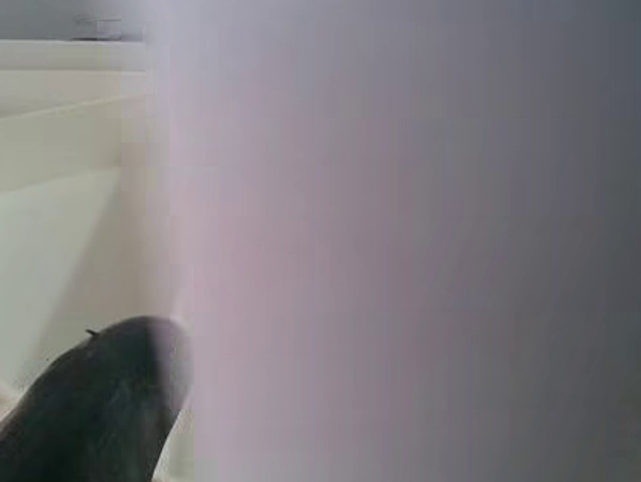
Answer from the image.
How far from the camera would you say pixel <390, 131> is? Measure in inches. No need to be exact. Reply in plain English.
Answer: Pixel <390, 131> is at a depth of 2 in.
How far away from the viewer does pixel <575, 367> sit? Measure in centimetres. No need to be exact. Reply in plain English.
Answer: Pixel <575, 367> lies at roughly 5 cm from the camera.
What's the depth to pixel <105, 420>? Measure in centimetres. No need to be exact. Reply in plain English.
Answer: Looking through the camera, pixel <105, 420> is about 7 cm away.
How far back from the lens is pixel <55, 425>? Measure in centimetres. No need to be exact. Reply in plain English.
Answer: The depth of pixel <55, 425> is 7 cm.
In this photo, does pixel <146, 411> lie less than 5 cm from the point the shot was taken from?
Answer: no
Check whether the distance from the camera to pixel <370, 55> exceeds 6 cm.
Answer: no
